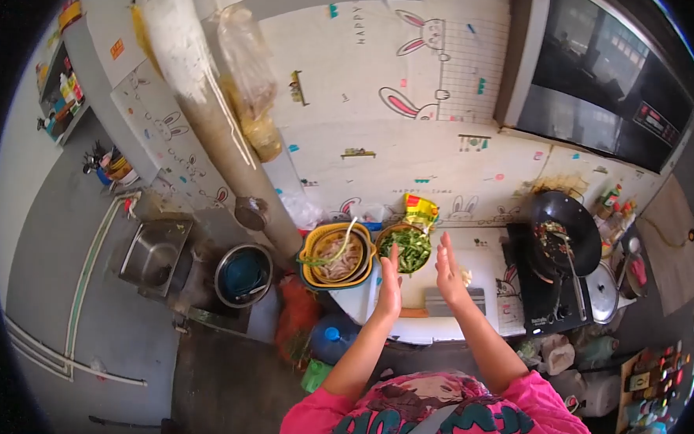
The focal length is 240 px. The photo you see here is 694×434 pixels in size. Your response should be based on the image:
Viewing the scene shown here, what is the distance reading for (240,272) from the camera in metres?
1.173

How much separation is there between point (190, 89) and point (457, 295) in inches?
23.20

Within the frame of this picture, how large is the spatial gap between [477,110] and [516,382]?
57.8 cm

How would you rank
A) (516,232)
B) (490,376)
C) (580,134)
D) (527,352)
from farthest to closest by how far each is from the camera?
(580,134)
(527,352)
(516,232)
(490,376)

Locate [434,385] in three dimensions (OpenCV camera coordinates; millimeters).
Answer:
(154, 304, 336)

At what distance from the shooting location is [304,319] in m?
1.216

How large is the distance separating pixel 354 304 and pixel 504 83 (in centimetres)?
76.2

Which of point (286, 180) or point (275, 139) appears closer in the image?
point (275, 139)

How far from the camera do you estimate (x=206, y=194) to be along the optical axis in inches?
35.30

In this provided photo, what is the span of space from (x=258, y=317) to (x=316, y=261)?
0.597 metres

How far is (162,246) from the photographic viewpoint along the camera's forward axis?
109.6cm

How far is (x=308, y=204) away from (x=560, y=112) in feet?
6.216

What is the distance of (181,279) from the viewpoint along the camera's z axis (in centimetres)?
102.7

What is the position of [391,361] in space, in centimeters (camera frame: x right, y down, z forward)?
(24.1, 82.0, 118.8)

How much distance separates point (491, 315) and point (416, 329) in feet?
0.856

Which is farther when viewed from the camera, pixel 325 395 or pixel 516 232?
pixel 516 232

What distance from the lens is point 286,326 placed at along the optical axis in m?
1.168

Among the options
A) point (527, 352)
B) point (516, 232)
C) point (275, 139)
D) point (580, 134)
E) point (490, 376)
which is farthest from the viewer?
point (580, 134)

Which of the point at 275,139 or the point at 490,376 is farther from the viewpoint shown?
the point at 275,139

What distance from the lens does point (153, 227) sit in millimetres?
1147

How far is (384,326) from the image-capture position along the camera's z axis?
36.5 centimetres

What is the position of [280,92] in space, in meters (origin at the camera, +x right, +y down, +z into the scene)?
(-0.163, -0.299, 0.510)

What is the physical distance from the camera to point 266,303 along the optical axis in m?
1.190
